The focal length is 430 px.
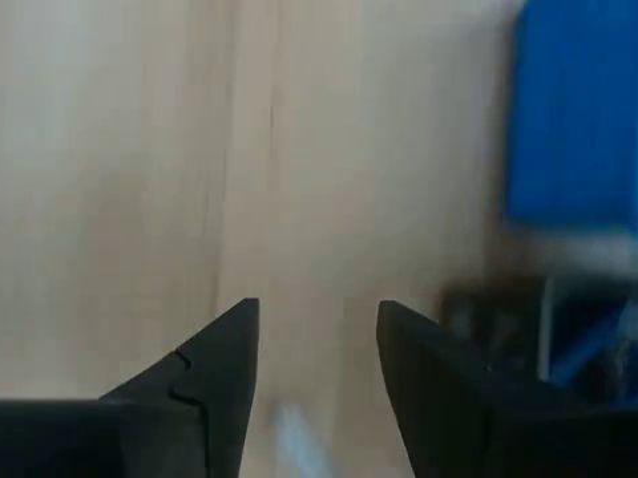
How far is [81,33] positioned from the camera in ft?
0.371

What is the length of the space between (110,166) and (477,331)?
133mm

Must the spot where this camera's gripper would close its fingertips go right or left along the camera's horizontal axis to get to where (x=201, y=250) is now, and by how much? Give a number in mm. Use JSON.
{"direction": "left", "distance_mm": 38}

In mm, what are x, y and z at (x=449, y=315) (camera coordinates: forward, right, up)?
(169, 50, -29)

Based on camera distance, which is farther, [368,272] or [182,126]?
[368,272]

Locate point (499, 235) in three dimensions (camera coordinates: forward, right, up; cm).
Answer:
(19.2, 7.7, 0.1)

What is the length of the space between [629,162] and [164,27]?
14.3cm

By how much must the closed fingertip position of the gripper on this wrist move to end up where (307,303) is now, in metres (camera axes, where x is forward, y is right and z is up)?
(0.039, -0.006, -0.003)

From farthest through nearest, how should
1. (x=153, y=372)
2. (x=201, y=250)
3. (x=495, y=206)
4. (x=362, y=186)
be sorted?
(x=495, y=206), (x=362, y=186), (x=201, y=250), (x=153, y=372)

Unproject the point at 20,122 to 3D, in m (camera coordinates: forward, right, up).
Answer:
(0.107, -0.078, 0.031)

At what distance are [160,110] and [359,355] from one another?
0.107 metres

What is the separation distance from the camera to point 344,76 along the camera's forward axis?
0.153m

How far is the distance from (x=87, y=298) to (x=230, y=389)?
6.6 centimetres

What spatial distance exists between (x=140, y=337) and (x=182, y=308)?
0.048ft

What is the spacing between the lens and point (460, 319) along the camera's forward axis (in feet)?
0.538

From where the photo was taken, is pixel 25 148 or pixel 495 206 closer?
pixel 25 148

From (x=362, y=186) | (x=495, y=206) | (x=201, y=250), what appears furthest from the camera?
(x=495, y=206)

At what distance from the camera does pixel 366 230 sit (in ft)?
0.522

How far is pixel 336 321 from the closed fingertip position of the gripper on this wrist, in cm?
4.6

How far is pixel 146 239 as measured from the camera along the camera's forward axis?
4.83 inches

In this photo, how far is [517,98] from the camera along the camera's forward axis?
179 millimetres

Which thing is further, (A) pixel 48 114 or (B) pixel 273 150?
(B) pixel 273 150

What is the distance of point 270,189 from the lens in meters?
0.141

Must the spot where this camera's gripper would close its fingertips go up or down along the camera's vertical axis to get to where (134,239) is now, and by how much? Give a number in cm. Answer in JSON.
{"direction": "up", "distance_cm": 1.9}

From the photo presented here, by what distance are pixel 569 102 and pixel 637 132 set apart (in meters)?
0.027

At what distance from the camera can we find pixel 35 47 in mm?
108

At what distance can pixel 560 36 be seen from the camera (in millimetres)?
160
